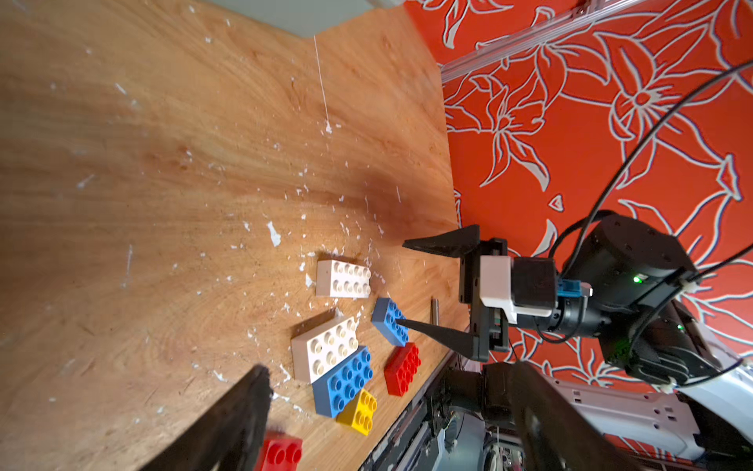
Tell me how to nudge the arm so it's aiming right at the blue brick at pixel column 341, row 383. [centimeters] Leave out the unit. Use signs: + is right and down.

[-3.5, +13.2]

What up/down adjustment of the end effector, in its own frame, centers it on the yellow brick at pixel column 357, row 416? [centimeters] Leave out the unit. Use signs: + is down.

+17.4

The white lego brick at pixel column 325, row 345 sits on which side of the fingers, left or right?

left

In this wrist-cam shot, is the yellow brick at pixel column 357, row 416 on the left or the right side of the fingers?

left

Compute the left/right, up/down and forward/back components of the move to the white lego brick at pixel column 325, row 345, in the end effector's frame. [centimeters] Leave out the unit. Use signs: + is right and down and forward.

[-4.7, +10.0, +9.8]

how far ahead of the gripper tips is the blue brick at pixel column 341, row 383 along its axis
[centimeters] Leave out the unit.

8.8

